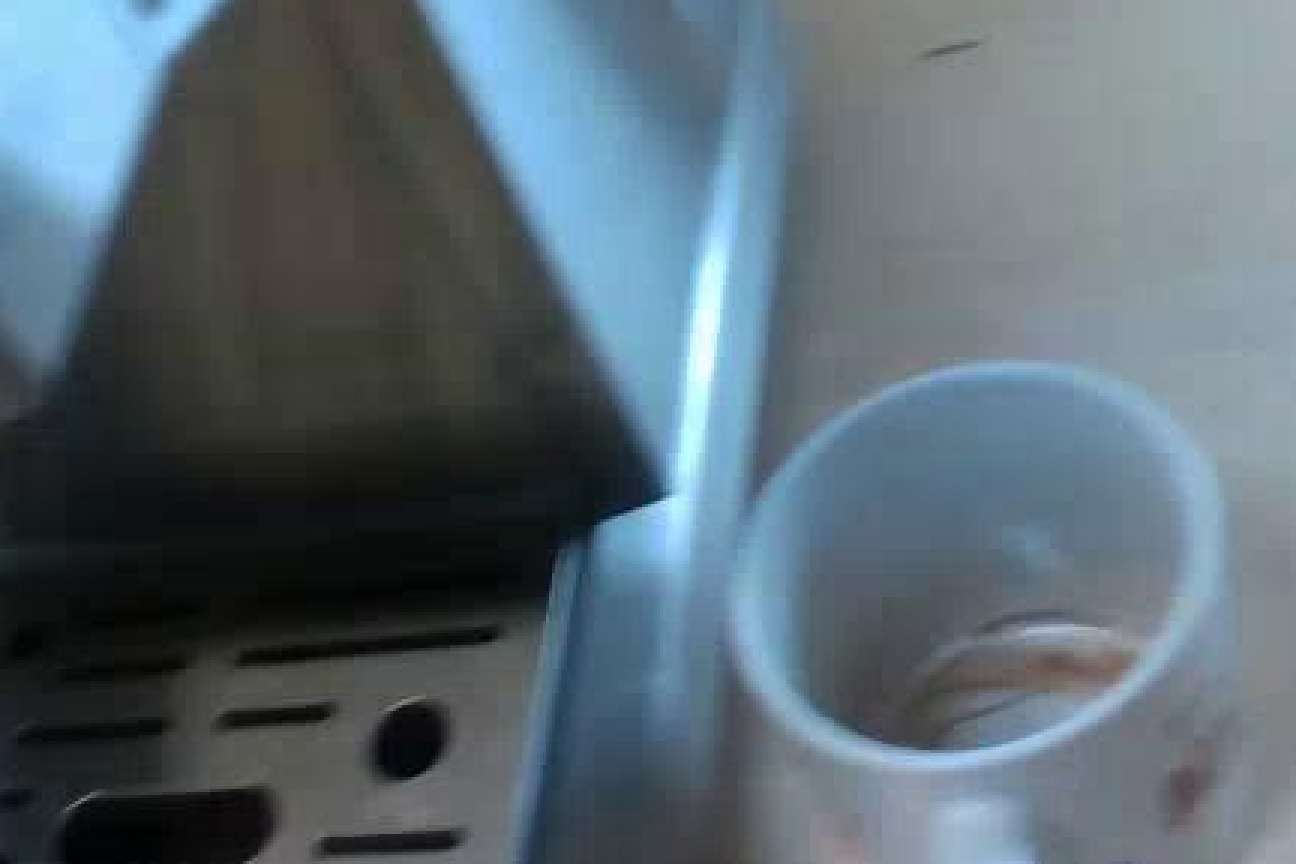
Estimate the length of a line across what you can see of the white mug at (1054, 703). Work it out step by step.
Real size: about 7.6 cm
Endpoints: (841, 818), (1230, 610)
Apparent size = sqrt((1230 - 841)^2 + (818 - 610)^2) = 441 px
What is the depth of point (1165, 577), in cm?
33.8
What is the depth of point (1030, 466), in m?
0.347
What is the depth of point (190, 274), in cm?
35.9
